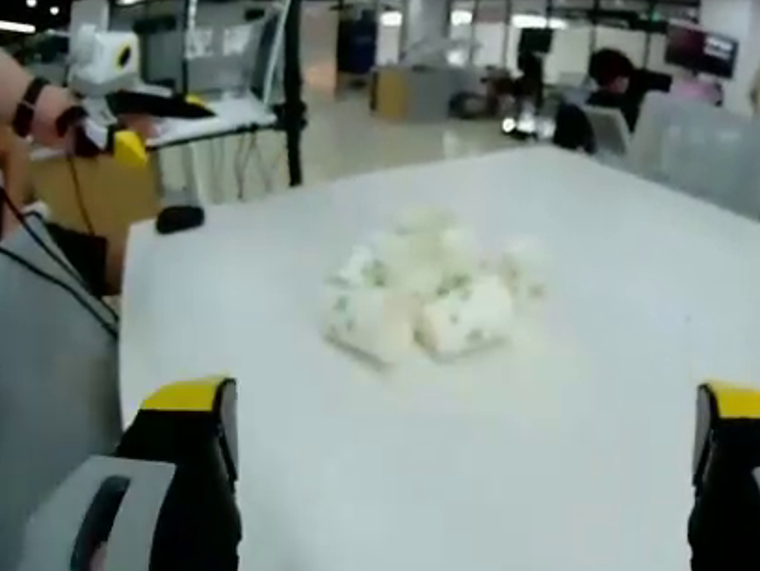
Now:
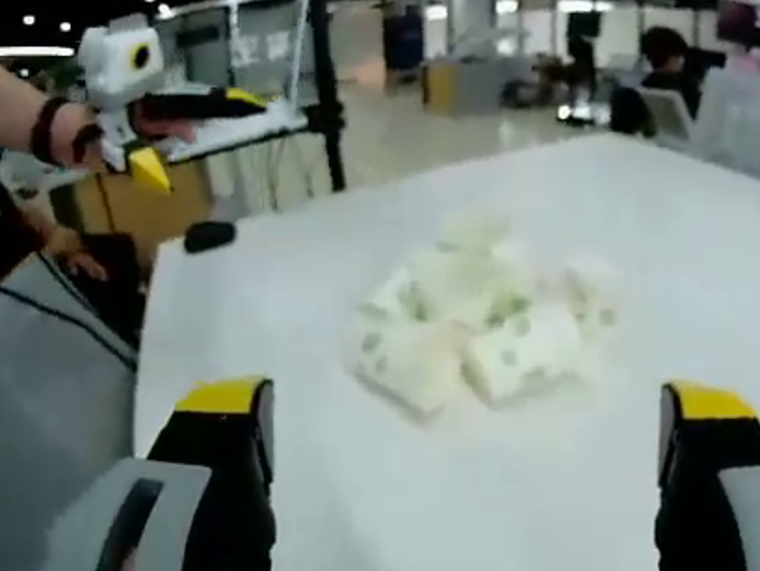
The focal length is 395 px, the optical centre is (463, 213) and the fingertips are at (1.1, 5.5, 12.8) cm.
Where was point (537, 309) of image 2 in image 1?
[478, 283]
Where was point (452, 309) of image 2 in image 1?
[408, 281]
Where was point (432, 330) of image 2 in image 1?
[392, 296]
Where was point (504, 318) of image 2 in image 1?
[450, 290]
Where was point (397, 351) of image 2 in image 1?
[363, 312]
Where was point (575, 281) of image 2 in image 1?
[510, 263]
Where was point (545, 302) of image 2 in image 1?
[485, 277]
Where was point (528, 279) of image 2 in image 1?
[472, 260]
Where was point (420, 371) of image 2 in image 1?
[381, 330]
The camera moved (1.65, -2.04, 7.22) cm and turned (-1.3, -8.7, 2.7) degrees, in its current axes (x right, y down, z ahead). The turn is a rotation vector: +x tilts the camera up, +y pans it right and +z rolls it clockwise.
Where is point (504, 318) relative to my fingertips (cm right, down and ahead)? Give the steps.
Same point in image 1: (450, 290)
Lens distortion: small
With the camera's turn undone = (450, 290) rotated by (1.3, 8.7, -2.7) degrees = (514, 280)
Disparity in y = 280 - 318 = -38 px
Pixels from centre = 280 - 213 = 67 px
Depth = (focal length × move down - pixels from centre × move ahead) / disparity = (395 × (-2.04) - 67 × 7.22) / (-38) = (-805.8 - 483.74) / (-38) = -1289.54 / (-38) = 33.9 cm
Right of the camera ≈ 3.6 cm
Down from the camera ≈ 9.3 cm
From the fingertips = (right, down, depth) - fingertips = (3.6, 9.3, 33.9) - (1.1, 5.5, 12.8) = (2.5, 3.8, 21.1) cm
Would closing now pinch that exact spot? no
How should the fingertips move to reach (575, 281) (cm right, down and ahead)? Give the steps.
Same point in image 1: (510, 263)
Lens distortion: too large to triangulate
Depth by eye ≈ 32.7 cm
Right of the camera ≈ 9.6 cm
Down from the camera ≈ 5.9 cm
From the fingertips = (right, down, depth) - fingertips = (9.6, 5.9, 32.7) - (1.1, 5.5, 12.8) = (8.5, 0.4, 19.9) cm
Would closing now pinch that exact spot? no
